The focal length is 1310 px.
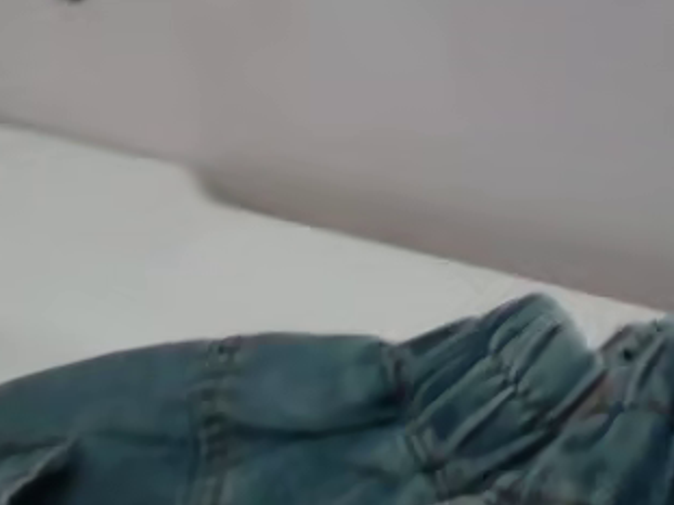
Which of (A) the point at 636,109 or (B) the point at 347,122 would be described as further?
(B) the point at 347,122

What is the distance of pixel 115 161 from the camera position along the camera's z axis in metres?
0.652

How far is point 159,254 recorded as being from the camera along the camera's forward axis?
56.1cm

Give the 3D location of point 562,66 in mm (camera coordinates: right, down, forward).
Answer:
(82, -68, 477)

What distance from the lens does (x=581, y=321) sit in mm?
470

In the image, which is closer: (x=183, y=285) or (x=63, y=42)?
(x=183, y=285)

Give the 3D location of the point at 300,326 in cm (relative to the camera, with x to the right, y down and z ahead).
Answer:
(-1.4, 2.8, 49.4)

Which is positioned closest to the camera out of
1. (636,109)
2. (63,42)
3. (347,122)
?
(636,109)

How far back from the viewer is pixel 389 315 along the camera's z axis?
492mm

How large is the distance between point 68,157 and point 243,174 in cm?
10.3

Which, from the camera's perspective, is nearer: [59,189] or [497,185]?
[497,185]

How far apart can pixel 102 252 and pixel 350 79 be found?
13.2cm

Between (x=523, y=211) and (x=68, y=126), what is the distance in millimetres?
282

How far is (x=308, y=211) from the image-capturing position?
0.605 meters

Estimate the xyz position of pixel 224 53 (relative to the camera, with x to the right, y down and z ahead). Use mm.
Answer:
(-51, -90, 589)

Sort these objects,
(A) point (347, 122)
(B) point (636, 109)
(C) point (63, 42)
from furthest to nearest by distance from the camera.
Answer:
(C) point (63, 42), (A) point (347, 122), (B) point (636, 109)

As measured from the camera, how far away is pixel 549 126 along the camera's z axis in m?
0.495

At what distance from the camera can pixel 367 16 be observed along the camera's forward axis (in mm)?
524

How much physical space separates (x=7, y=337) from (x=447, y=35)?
209 mm

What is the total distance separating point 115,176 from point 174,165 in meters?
0.029

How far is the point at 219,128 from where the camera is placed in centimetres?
61.7

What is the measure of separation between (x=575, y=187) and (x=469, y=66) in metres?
0.062

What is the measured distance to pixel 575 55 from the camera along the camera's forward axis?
47.1cm
